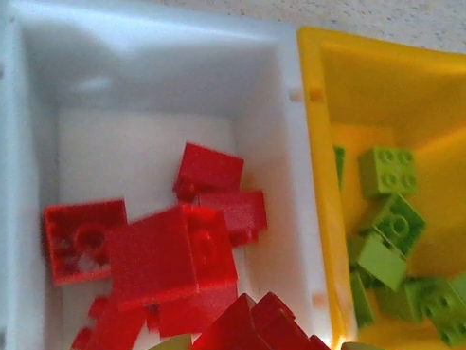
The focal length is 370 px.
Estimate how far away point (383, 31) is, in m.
0.291
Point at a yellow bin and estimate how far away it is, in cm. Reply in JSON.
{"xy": [374, 92], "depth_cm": 21.6}
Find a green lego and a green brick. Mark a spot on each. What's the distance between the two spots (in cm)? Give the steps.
Green lego: at (386, 166), depth ≈ 24.4 cm
Green brick: at (363, 310), depth ≈ 21.9 cm
Difference in the image plane ≈ 9.2 cm
Depth difference = 24.4 − 21.9 = 2.5 cm
Distance = √(difference in the image plane² + depth difference²) = √(9.2² + 2.5²) = 9.5 cm
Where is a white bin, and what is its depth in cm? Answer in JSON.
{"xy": [96, 90], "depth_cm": 18.6}
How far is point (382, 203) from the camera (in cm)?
24.1
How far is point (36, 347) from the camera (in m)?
0.137
